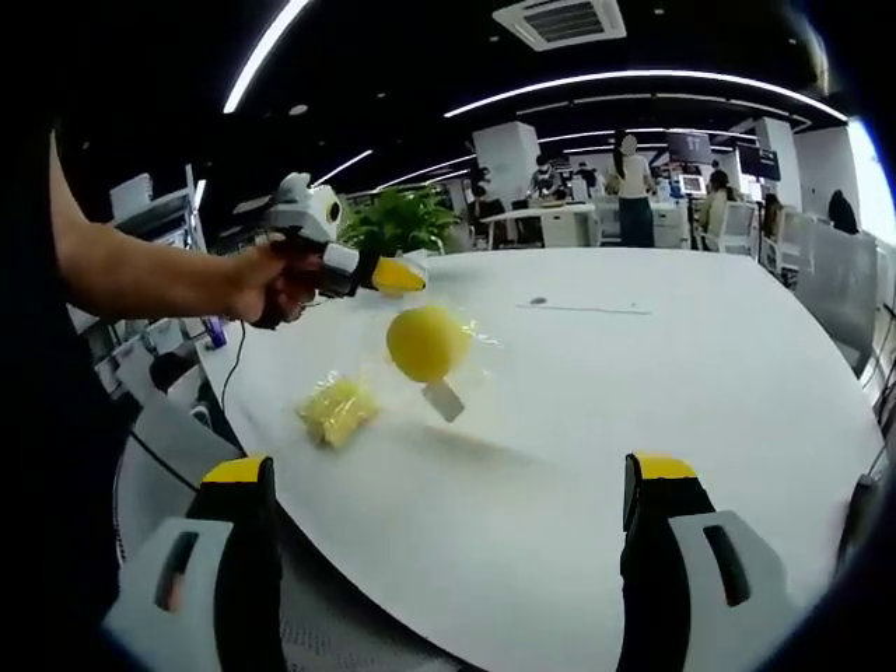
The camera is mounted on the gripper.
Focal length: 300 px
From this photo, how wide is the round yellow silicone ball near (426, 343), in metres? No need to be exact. 0.07 metres.
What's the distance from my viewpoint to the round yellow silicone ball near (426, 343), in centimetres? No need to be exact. 26 centimetres.
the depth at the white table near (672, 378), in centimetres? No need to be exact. 30 centimetres.
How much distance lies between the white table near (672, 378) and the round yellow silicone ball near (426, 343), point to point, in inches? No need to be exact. 12 inches.
